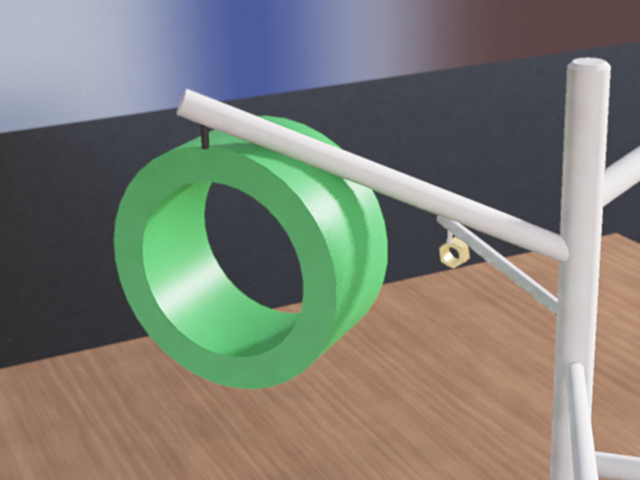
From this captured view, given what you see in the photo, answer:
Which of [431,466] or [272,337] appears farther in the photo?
[431,466]

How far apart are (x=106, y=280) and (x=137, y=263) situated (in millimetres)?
2857

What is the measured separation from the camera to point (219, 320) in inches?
20.56

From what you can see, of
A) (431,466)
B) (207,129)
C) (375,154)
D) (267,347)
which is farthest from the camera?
(375,154)

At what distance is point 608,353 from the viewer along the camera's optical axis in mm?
1054

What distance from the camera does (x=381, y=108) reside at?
4973mm

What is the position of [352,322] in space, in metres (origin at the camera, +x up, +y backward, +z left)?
(-0.034, -0.498, -0.014)

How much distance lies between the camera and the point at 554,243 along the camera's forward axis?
0.498 meters

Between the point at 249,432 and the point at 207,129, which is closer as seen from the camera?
the point at 207,129

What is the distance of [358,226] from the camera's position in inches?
18.88

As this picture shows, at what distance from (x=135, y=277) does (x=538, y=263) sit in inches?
31.86

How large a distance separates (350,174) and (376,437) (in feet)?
1.614

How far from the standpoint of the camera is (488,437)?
36.46 inches

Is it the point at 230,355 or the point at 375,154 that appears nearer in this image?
the point at 230,355

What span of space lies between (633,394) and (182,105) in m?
0.637

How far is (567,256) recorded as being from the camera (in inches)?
19.69

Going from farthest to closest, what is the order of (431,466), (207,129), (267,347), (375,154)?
(375,154) → (431,466) → (267,347) → (207,129)

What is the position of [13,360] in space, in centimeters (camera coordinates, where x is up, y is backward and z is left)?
(-28.8, -286.1, 73.3)

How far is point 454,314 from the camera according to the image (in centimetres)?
114.2

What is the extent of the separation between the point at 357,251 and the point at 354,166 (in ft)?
0.111

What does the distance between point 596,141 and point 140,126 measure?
14.581 feet

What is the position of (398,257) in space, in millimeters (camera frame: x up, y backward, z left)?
(-50, -3405, -223)

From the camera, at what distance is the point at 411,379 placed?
3.347 ft
